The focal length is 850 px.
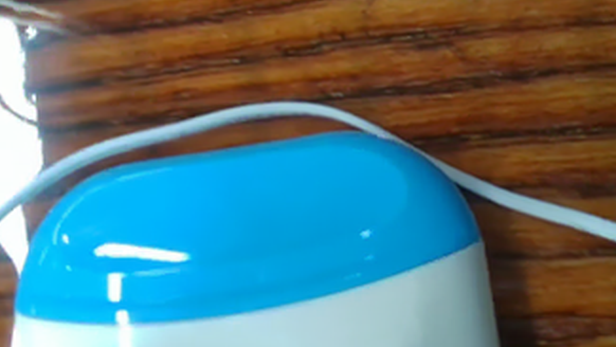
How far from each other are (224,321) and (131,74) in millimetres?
98

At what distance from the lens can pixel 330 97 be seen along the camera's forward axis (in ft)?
0.963

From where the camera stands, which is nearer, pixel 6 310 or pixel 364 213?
pixel 364 213

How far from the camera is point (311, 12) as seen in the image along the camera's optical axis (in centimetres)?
29.6

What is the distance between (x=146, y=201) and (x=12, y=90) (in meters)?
0.076

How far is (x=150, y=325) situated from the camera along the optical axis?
0.269 meters

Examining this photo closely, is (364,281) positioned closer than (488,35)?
Yes

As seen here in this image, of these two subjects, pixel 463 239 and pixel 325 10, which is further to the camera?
pixel 325 10

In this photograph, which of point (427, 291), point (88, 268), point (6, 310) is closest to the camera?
point (427, 291)

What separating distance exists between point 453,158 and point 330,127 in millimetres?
43

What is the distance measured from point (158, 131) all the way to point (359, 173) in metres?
0.072

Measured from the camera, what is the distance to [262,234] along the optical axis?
0.266 metres

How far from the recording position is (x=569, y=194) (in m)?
0.275

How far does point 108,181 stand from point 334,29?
8.9 centimetres

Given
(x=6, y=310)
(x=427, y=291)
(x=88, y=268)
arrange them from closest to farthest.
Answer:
(x=427, y=291)
(x=88, y=268)
(x=6, y=310)

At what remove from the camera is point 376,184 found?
0.863ft

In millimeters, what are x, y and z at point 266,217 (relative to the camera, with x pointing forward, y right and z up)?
(267, -13, -13)

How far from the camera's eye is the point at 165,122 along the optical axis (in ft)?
1.004

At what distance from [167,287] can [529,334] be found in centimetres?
11.8

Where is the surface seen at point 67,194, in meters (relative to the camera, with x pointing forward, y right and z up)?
(0.292, -0.078, -0.007)

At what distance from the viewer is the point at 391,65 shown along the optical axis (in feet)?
0.950

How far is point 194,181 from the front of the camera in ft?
0.907

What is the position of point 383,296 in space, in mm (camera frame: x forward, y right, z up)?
(256, 23, -37)
